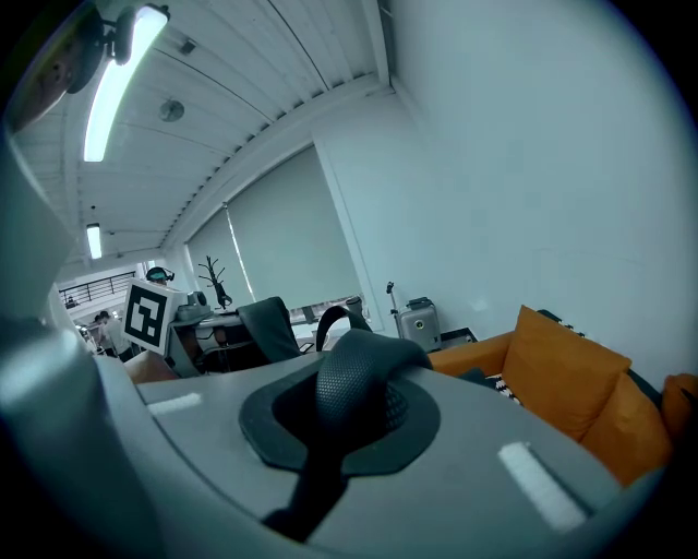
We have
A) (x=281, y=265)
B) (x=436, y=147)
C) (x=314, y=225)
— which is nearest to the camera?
(x=436, y=147)

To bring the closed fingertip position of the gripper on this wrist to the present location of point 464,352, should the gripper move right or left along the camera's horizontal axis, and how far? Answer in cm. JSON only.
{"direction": "right", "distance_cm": 60.3}

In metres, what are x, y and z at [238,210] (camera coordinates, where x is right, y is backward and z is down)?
(-1.717, -2.221, -1.013)

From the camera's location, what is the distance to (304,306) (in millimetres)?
2187

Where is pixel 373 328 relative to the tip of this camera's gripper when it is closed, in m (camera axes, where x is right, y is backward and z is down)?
(0.288, -1.654, 0.533)

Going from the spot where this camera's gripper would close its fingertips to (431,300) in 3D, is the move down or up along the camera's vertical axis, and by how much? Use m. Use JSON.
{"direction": "down", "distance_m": 0.185}

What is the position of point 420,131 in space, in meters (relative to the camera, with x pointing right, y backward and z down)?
(0.695, -1.217, -1.375)

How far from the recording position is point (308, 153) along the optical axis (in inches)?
68.26

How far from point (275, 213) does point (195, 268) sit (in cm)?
264.3

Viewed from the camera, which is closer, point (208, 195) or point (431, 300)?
point (431, 300)

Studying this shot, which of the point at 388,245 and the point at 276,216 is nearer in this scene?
the point at 388,245

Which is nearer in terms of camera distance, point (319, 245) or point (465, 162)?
point (465, 162)

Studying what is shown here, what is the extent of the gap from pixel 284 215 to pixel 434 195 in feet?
5.725

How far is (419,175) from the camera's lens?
1.326 meters

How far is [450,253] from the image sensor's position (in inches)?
54.35

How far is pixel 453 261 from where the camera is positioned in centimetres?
138.6

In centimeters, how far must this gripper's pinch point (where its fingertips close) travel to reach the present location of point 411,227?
155.1

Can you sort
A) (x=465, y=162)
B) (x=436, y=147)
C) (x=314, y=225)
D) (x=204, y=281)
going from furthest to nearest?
(x=204, y=281) > (x=314, y=225) > (x=436, y=147) > (x=465, y=162)

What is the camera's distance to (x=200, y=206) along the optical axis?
2.144m

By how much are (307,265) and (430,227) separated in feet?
4.780

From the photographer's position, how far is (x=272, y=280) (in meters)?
2.264

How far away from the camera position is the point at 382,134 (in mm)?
1336

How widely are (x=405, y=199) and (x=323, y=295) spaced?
143.0 cm

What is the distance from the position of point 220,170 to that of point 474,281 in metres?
3.508

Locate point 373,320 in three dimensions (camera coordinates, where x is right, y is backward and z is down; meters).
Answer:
(0.277, -1.745, 0.495)

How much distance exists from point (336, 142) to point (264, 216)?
4.408 ft

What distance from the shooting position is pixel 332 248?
1.881 metres
